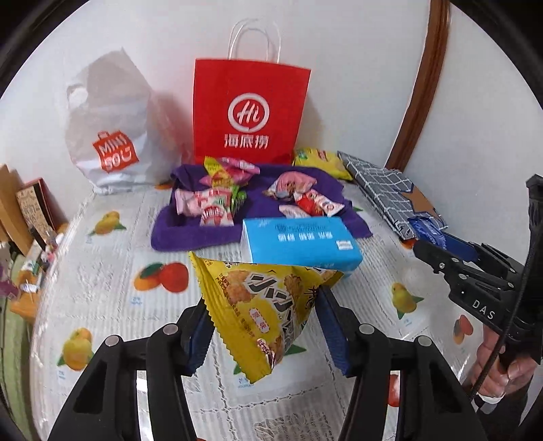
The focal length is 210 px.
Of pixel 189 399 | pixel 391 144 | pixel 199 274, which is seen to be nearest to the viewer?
pixel 199 274

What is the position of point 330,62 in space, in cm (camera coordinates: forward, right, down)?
(38.6, 16.2, -45.4)

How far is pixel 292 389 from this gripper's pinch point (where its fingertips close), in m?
0.144

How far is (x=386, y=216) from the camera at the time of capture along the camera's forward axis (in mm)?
429

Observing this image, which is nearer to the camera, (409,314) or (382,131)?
(409,314)

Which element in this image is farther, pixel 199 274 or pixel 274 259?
pixel 274 259

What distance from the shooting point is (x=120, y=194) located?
0.375m

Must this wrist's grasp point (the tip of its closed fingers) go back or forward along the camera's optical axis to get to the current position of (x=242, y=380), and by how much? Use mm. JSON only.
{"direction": "forward", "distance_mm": 51}

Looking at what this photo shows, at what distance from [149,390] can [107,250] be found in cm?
32.4

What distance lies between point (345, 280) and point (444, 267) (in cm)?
18.6

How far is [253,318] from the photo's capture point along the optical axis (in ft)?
0.272

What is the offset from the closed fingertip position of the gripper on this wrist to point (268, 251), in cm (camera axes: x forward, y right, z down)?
(11.7, 0.1, -1.6)

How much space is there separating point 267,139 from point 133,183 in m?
0.310

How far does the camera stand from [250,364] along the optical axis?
0.072 metres

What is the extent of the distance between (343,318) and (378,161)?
77.0cm

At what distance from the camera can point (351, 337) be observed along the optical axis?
0.069 meters

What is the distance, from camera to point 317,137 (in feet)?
1.841

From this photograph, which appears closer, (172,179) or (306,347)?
(306,347)

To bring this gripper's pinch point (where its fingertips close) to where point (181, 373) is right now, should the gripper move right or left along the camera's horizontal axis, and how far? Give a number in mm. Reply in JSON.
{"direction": "left", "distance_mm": 32}

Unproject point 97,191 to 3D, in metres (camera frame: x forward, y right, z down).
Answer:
(0.360, -0.400, -0.103)

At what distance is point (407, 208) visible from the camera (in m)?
0.470

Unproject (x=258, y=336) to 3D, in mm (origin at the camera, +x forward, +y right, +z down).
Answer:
(79, -4, 41)

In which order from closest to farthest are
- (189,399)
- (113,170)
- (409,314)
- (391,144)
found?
(189,399) → (409,314) → (113,170) → (391,144)

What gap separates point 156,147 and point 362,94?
57.1 centimetres

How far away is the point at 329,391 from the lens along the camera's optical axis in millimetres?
181

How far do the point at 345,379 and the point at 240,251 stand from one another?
0.234 meters

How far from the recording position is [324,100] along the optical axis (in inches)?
18.69
